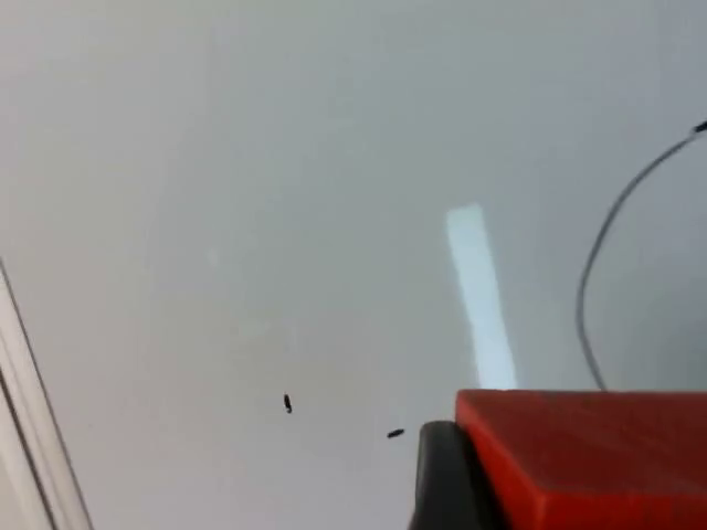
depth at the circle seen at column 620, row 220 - 24.9 cm
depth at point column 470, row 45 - 23.2 cm
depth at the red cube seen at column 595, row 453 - 9.5 cm
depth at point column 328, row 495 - 23.5 cm
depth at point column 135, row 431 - 22.1 cm
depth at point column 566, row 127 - 24.1 cm
